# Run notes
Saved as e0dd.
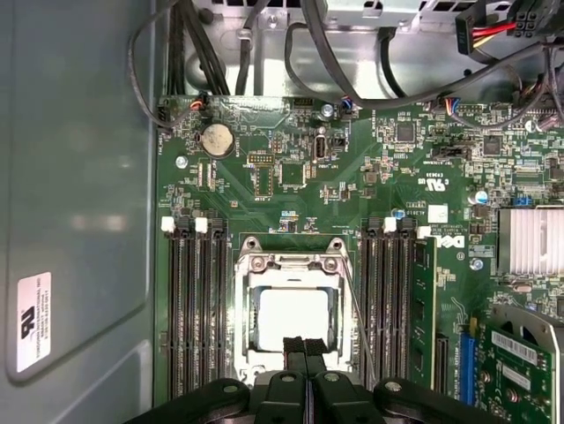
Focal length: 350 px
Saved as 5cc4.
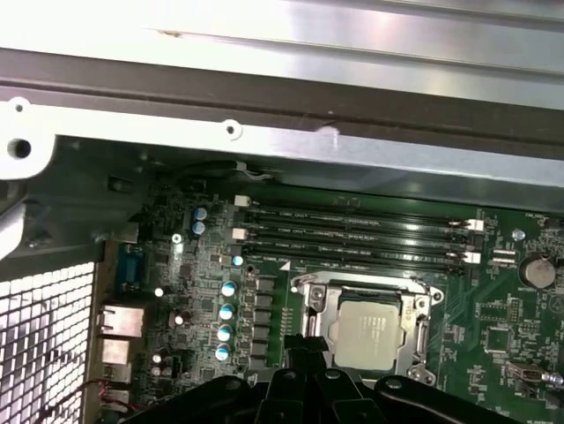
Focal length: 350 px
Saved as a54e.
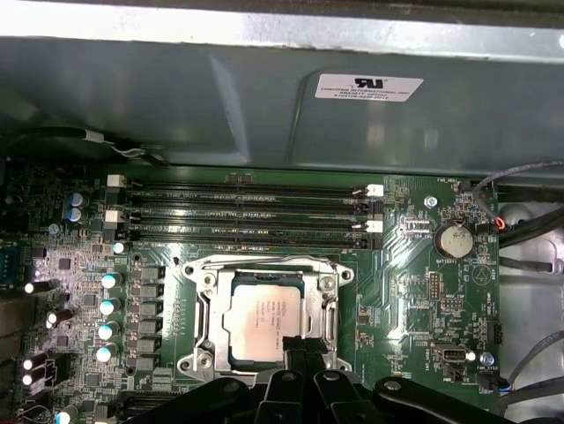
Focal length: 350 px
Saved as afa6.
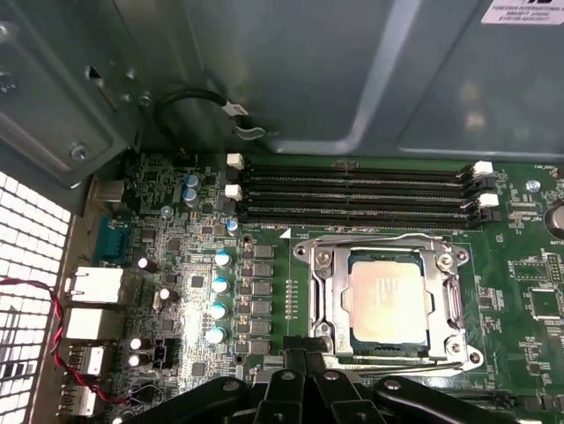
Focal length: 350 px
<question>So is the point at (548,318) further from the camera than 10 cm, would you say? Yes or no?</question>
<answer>yes</answer>
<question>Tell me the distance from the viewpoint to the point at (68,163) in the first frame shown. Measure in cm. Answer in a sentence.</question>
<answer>The depth of the point at (68,163) in the first frame shown is 13.5 cm.</answer>
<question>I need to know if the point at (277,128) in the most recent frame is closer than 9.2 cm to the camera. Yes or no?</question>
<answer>no</answer>
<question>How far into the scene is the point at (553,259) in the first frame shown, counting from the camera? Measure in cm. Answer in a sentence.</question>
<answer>The estimated depth of the point at (553,259) in the first frame shown from the camera is 22.0 cm.</answer>
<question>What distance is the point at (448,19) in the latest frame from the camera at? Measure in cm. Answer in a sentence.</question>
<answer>The estimated depth of the point at (448,19) in the latest frame from the camera is 12.8 cm.</answer>
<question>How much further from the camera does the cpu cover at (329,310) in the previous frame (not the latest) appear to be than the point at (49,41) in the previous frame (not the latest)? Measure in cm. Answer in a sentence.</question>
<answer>The depth of the cpu cover at (329,310) in the previous frame (not the latest) exceeds that of the point at (49,41) in the previous frame (not the latest) by 13.7 cm.</answer>
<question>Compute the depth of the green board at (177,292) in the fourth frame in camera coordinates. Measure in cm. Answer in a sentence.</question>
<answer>As far as I can tell, the green board at (177,292) in the fourth frame is 19.6 cm from the camera.</answer>
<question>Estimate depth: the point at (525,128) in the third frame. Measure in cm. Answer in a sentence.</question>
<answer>The camera sees the point at (525,128) in the third frame at a depth of 13.4 cm.</answer>
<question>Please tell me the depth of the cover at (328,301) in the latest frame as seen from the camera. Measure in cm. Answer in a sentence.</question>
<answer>In camera coordinates, the cover at (328,301) in the latest frame has a depth of 19.0 cm.</answer>
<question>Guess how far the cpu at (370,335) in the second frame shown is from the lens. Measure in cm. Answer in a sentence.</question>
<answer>In camera coordinates, the cpu at (370,335) in the second frame shown has a depth of 22.3 cm.</answer>
